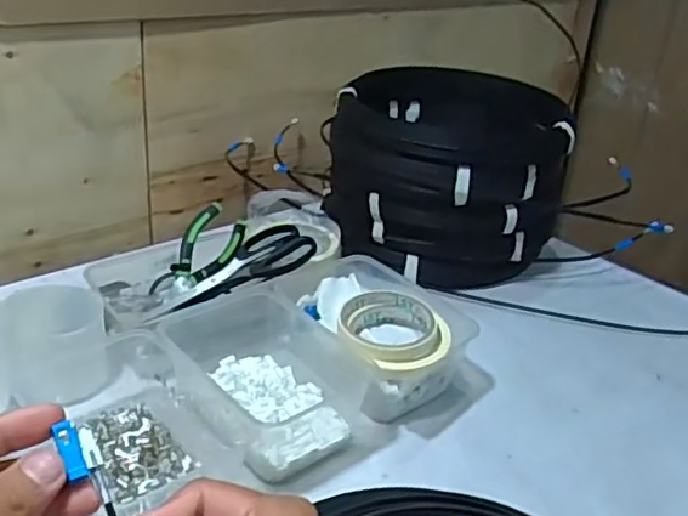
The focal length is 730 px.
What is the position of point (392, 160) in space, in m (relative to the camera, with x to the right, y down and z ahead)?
(0.051, -0.102, 0.766)

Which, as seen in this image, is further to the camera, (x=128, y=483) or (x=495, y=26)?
(x=495, y=26)

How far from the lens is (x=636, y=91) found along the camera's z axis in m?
1.441

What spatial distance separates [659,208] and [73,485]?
1409 mm

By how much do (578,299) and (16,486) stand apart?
680 mm

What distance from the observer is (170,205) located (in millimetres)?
1033

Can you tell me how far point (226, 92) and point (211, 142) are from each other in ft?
0.242

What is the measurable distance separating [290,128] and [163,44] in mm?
256

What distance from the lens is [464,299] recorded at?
79.1cm

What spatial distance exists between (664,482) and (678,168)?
0.992m

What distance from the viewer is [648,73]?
140.8 centimetres

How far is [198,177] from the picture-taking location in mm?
1047

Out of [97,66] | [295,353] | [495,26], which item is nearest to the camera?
[295,353]

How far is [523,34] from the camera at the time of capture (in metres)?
1.364

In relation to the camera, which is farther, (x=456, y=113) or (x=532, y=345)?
(x=456, y=113)

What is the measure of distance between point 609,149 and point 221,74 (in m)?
0.896

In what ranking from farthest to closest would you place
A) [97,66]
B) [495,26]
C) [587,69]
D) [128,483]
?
[587,69], [495,26], [97,66], [128,483]

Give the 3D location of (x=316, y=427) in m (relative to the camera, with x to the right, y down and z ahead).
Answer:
(-0.023, 0.139, 0.597)

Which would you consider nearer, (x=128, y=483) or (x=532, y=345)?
(x=128, y=483)

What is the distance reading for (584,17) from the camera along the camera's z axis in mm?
1461

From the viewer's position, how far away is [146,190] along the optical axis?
3.290 ft

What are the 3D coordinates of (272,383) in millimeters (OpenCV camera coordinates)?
(-64, 112, 652)

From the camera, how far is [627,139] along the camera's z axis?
1475 millimetres
